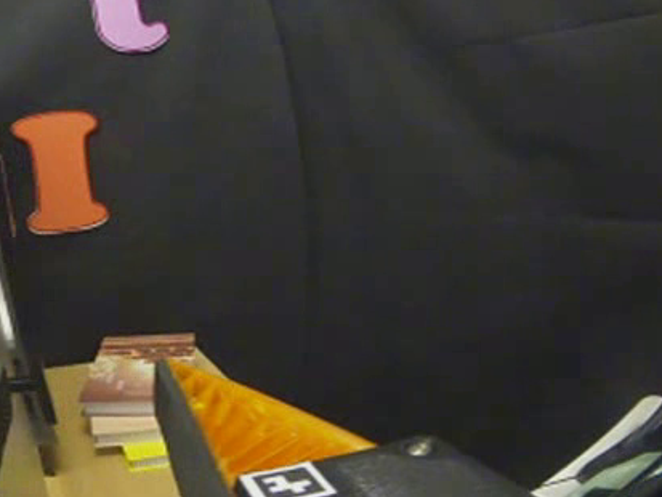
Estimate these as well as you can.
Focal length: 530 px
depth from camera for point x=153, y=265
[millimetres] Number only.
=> 1166
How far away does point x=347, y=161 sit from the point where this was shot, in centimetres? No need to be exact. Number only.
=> 129
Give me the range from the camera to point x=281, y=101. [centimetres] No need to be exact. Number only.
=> 130
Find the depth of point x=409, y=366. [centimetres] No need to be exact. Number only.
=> 129
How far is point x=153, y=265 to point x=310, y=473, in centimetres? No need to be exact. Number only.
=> 116
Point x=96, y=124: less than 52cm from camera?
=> No.
